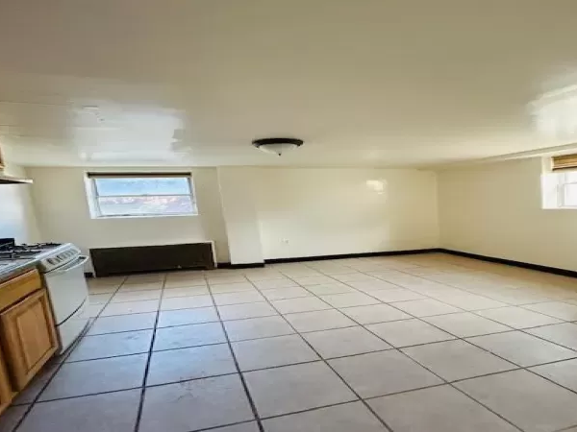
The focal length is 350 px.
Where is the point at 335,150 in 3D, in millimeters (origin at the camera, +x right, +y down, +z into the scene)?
(570, -797, 4245)

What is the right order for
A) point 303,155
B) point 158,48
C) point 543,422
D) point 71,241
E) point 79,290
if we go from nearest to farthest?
point 158,48 < point 543,422 < point 79,290 < point 303,155 < point 71,241

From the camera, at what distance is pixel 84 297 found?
3495 millimetres

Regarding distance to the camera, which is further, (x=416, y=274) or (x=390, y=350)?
(x=416, y=274)

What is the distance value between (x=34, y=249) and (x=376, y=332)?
318 centimetres

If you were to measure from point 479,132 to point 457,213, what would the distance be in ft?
12.1

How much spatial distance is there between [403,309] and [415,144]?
6.00 feet

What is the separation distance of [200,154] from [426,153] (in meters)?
2.96

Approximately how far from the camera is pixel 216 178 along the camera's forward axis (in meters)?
6.17

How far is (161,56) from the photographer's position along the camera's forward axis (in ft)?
4.83

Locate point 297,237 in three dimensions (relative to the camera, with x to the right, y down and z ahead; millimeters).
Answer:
(177, 403, 6533)

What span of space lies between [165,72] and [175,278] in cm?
434

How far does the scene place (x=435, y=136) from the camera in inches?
137

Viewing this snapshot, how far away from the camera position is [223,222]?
624cm

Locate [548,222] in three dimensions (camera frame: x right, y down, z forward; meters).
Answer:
(3.68, 0.09, 4.84)

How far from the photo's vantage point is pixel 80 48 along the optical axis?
1.37 meters

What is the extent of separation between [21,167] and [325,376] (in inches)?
210

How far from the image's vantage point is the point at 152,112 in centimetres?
232

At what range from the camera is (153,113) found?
92.2 inches

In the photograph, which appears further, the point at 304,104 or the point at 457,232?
the point at 457,232

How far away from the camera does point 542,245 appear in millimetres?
4956

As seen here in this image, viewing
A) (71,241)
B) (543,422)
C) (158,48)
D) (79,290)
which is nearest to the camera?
(158,48)

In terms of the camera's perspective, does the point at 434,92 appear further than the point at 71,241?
No
